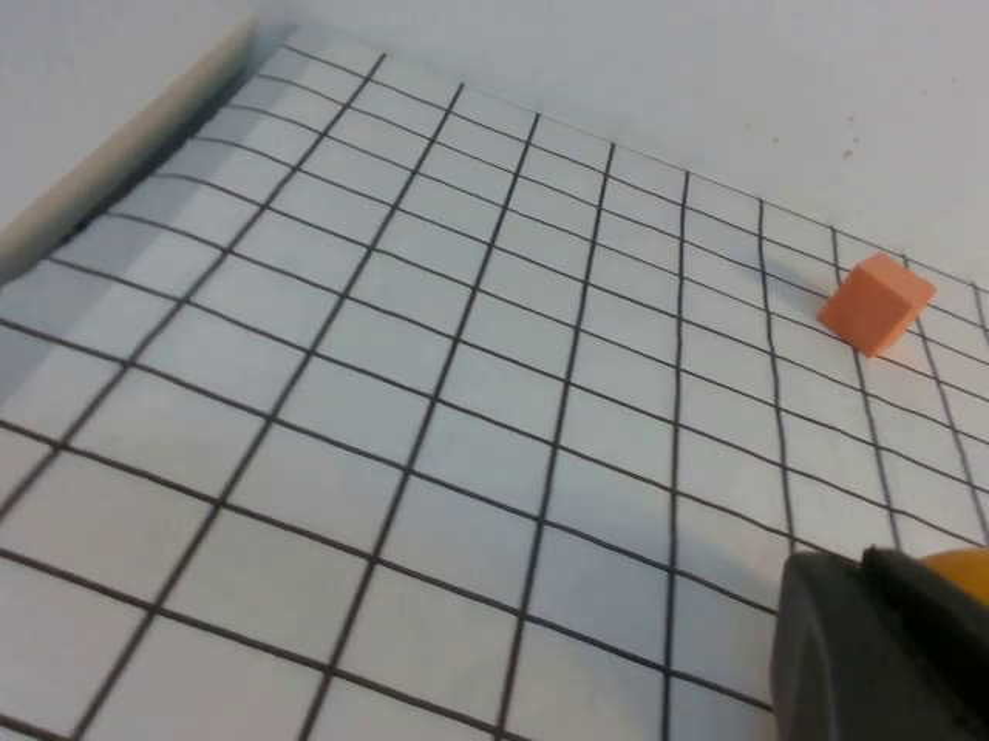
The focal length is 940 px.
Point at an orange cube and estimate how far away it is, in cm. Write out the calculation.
Pixel: (881, 297)
Opposite edges: (847, 342), (904, 267)
Span in pixels = √((904 − 847)² + (342 − 267)²) = 94 px
Physical span ≈ 5.0 cm
Distance = focal length × physical span ÷ span in pixels = 940 × 5.0 ÷ 94 = 50.0 cm
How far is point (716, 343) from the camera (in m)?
0.462
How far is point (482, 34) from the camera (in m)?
0.574
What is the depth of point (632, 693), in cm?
28.8
